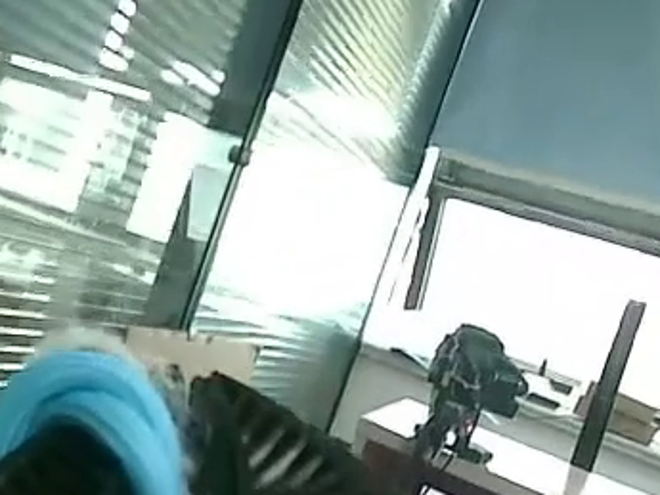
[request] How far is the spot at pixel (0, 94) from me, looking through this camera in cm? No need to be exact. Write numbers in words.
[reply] Eighty-six centimetres.
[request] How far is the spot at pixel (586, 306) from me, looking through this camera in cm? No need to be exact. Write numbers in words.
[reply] Two hundred three centimetres.
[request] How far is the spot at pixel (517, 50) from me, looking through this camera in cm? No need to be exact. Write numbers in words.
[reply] One hundred ninety-two centimetres.
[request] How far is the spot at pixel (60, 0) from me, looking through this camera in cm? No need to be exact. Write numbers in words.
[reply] Eighty-nine centimetres.
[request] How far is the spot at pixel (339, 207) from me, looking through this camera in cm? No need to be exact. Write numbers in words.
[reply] One hundred sixty-five centimetres.
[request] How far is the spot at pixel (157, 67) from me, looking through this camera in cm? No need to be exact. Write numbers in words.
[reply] One hundred seven centimetres.
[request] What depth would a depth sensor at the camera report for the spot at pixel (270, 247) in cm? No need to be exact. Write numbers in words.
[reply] One hundred forty-six centimetres.
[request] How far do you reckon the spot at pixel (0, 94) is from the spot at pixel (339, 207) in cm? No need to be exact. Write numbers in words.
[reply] Eighty-seven centimetres.
